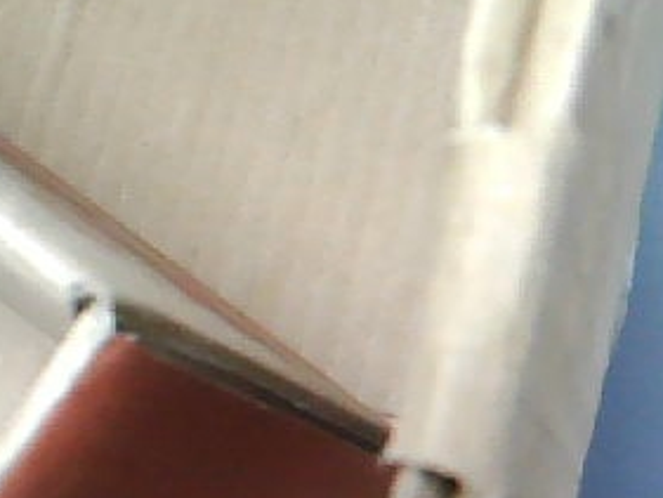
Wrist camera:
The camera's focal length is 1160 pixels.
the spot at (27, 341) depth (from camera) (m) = 0.299
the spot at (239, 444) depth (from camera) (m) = 0.156
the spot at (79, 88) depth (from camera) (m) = 0.320
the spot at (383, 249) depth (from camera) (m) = 0.278
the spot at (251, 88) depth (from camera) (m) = 0.305
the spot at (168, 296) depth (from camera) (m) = 0.158
